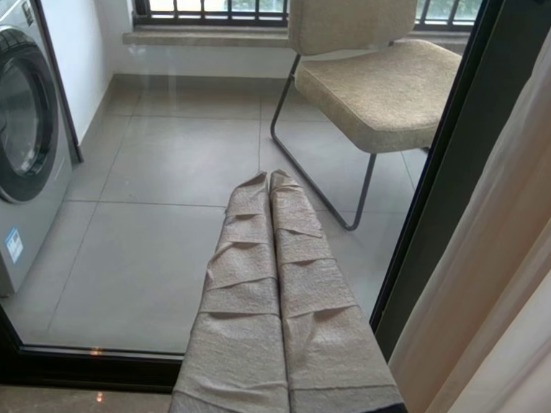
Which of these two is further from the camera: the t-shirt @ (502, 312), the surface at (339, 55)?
Not in view.
Of the balcony door @ (93, 363) and the surface at (135, 114), is the latter farther from the camera? (yes/no)
Yes.
distance from camera to the surface at (257, 6)?
1.76 m.
Depth reading at the beige chair @ (371, 86)?
1.43 m.
